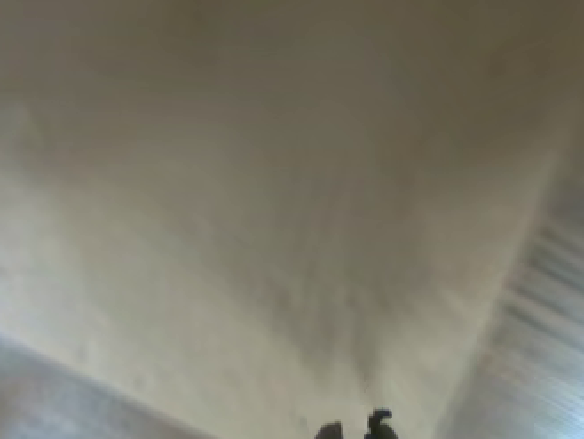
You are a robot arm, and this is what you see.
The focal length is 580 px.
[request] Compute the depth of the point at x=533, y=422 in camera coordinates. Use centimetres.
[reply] ~20.1 cm
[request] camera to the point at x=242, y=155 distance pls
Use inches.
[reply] ~8.4 in
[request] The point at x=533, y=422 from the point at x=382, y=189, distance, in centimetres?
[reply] ~10.3 cm
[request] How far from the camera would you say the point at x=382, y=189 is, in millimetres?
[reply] ~195 mm
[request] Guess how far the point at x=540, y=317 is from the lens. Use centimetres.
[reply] ~18.8 cm
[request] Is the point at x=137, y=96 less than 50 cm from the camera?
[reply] Yes
